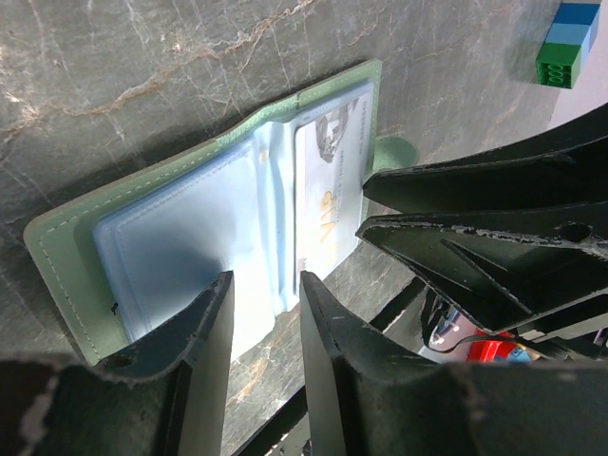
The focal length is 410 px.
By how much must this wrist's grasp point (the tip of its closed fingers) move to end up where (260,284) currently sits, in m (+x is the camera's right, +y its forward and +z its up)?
(-0.004, 0.020, -0.004)

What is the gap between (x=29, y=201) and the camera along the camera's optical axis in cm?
9.3

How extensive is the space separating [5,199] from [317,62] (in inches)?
4.59

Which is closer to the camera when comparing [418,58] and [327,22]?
[327,22]

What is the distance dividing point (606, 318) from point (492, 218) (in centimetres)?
6.3

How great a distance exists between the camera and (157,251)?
0.12 meters

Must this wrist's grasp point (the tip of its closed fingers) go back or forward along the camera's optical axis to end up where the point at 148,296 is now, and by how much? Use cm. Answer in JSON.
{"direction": "back", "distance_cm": 2.8}

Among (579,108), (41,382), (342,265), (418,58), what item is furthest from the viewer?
(579,108)

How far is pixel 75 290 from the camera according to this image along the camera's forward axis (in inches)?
4.07

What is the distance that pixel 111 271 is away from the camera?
106 millimetres

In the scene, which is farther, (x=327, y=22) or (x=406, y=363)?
(x=327, y=22)

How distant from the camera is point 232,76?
0.13 m

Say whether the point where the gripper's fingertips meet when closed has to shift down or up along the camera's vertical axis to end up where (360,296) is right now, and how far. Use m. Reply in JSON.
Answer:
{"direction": "down", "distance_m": 0.029}

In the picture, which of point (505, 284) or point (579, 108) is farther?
point (579, 108)

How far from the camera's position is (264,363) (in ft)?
0.70

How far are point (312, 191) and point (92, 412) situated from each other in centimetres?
14.1

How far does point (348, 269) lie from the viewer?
25.4 centimetres

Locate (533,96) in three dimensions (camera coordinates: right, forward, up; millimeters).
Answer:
(254, 477, 146)

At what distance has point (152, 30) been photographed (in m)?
0.10

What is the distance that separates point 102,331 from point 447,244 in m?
0.14

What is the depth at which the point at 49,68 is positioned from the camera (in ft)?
0.28

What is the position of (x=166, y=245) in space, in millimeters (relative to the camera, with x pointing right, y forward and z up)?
(-41, 118, -5)

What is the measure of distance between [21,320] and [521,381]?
11.5cm

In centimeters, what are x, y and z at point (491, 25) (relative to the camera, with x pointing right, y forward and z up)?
(12.7, 29.0, 13.8)

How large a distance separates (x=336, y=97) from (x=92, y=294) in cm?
11.5

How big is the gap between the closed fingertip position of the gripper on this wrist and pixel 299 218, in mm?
34

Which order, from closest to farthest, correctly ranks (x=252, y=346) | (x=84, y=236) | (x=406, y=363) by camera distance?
(x=406, y=363) < (x=84, y=236) < (x=252, y=346)
